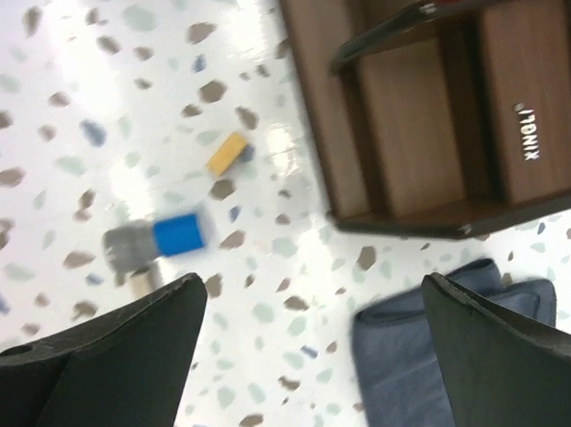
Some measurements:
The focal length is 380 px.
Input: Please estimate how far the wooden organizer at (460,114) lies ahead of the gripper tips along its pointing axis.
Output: 10 centimeters
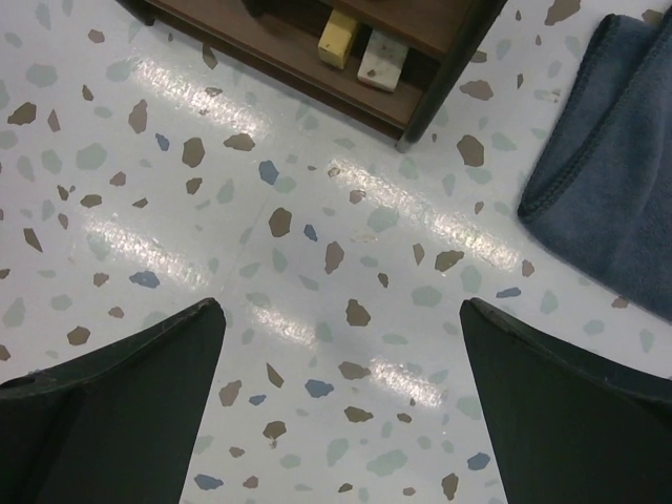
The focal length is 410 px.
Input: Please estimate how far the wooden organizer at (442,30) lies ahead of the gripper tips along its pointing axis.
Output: 10 centimeters
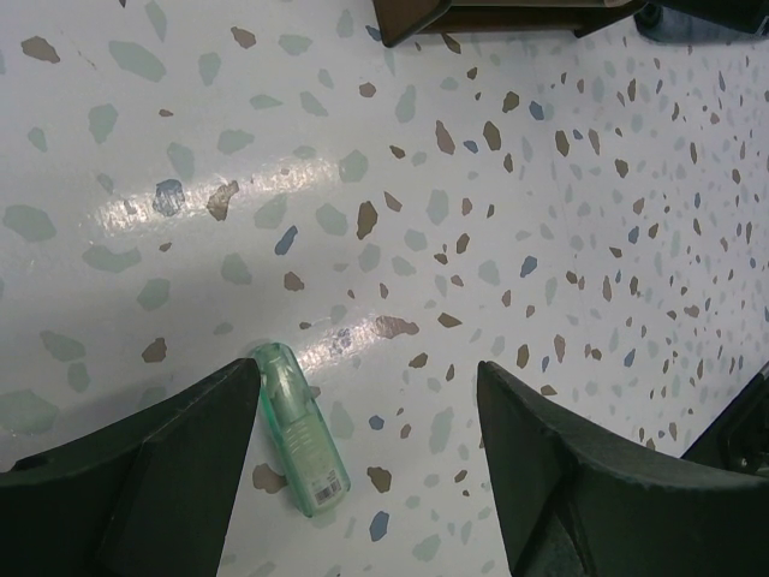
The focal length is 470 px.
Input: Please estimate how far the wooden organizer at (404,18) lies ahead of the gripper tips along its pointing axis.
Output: 18 centimeters
